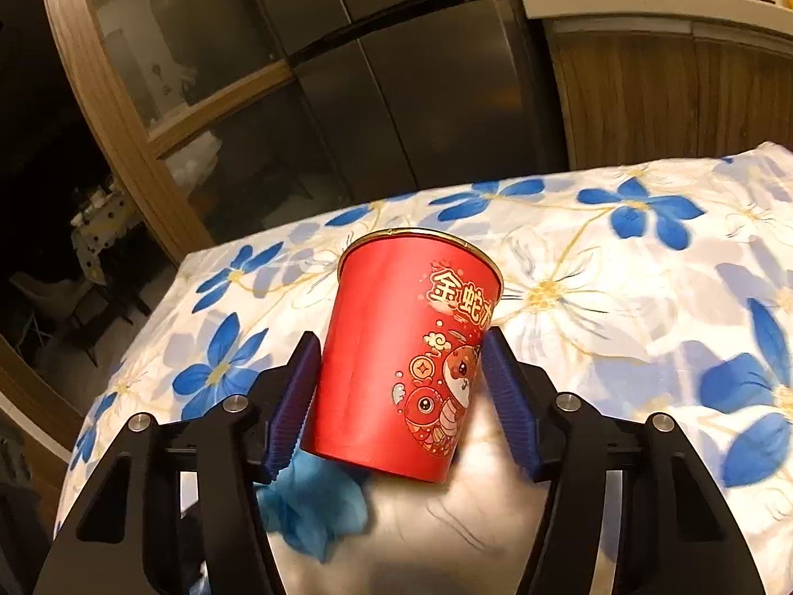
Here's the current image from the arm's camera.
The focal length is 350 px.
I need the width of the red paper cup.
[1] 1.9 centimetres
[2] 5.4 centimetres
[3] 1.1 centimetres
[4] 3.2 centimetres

[2]

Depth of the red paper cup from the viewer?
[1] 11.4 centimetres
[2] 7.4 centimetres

[1]

